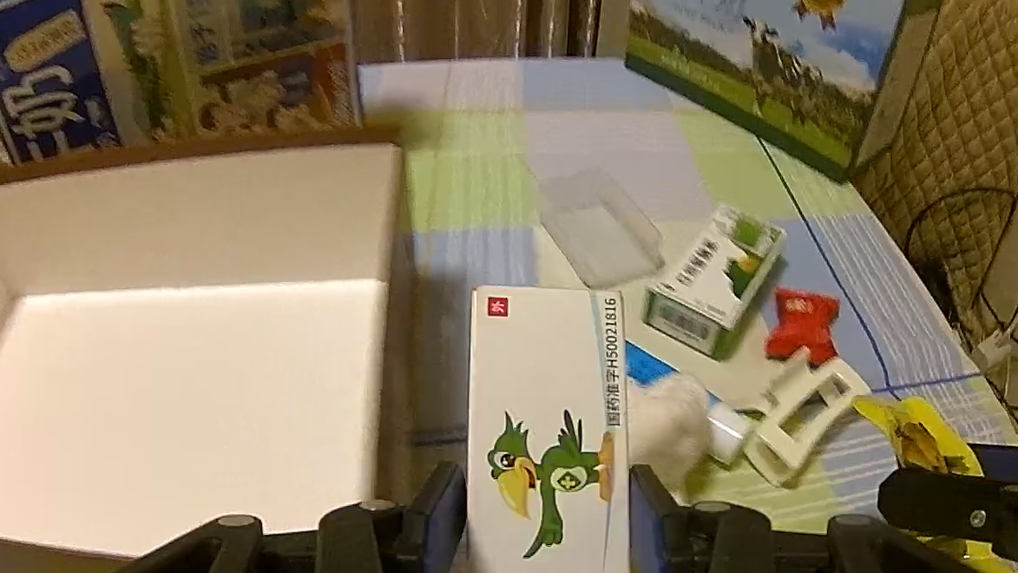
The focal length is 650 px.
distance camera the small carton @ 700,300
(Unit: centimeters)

roughly 38.0 cm

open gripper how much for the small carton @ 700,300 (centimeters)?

roughly 5.5 cm

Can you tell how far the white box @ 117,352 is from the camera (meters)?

roughly 0.356 m

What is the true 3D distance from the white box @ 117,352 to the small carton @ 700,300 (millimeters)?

roughly 375 mm

